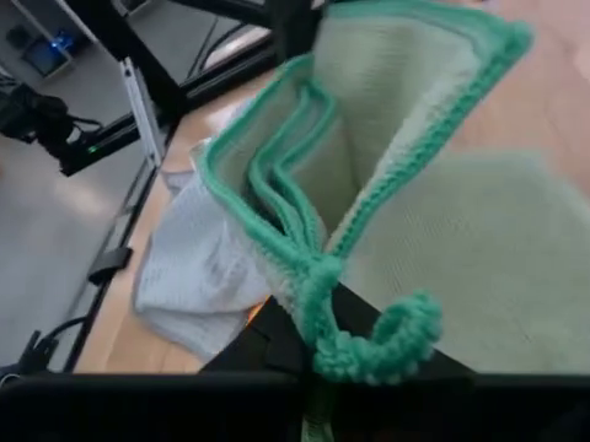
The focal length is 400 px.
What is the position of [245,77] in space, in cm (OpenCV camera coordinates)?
(-6.8, -19.3, 53.3)

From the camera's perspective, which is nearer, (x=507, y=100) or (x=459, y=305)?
(x=459, y=305)

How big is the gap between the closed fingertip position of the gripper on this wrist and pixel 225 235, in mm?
217

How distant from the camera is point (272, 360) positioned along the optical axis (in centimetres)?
6.1

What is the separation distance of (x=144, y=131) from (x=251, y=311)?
35.9 centimetres

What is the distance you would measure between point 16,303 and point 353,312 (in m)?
3.050

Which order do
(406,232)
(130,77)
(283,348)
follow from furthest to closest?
(130,77), (406,232), (283,348)

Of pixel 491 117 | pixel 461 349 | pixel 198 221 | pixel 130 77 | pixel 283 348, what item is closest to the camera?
pixel 283 348

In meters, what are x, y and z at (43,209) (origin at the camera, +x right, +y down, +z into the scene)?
(-2.191, -0.102, 3.303)

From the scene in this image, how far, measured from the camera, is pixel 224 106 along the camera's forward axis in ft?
1.744

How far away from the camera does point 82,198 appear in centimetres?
301.6

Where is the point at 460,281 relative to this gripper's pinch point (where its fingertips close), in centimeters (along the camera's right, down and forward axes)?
(8.3, 1.3, 10.3)

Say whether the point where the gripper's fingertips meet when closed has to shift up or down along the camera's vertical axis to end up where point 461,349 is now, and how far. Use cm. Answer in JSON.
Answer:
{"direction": "down", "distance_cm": 4.0}

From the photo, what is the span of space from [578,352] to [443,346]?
0.051 meters

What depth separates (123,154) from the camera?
62.0 centimetres

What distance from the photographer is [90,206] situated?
283.4 cm

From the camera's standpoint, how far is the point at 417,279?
0.224 metres

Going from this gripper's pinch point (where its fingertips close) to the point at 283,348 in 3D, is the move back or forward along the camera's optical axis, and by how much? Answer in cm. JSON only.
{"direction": "back", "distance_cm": 4.4}

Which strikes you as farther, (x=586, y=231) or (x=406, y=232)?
(x=406, y=232)

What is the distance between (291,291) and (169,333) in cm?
24.9

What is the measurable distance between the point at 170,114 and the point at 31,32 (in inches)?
209.60

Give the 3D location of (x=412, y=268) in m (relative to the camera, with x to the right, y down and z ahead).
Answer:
(0.065, 0.027, 0.229)

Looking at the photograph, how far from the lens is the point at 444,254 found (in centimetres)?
22.7

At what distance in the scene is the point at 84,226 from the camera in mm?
2684

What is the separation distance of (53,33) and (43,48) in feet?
0.703

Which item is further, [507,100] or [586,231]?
[507,100]

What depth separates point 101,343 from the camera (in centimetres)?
34.3
